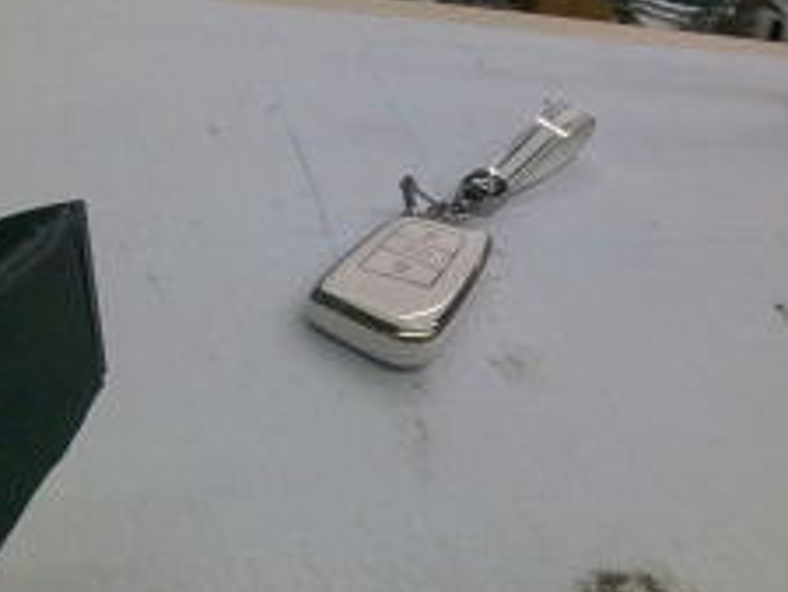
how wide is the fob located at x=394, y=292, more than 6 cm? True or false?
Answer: False
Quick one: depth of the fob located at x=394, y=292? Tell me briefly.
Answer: The fob located at x=394, y=292 is at a depth of 225 mm.
